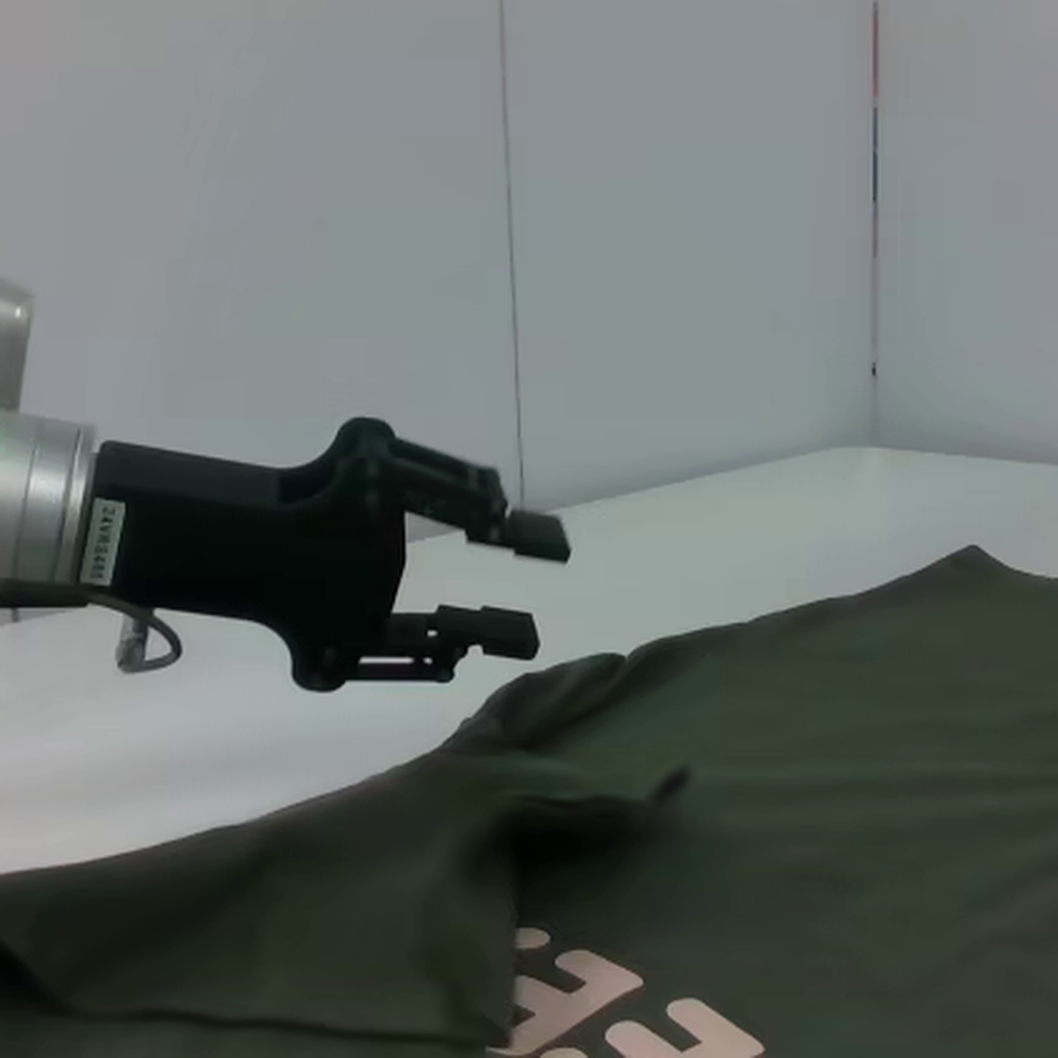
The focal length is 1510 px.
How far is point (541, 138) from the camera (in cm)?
111.5
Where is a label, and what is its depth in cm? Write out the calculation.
Pixel: (103, 534)
Endpoints: (95, 583), (110, 502)
Span in pixels = sqrt((110 - 95)^2 + (583 - 502)^2) = 82 px
Actual span: about 2.5 cm
Depth = focal length * actual span / span in pixels = 1510 * 2.5 / 82 = 46.0 cm
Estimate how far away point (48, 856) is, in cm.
54.9
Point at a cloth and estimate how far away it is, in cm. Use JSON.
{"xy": [976, 819], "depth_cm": 52.6}
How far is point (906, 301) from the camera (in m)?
1.319
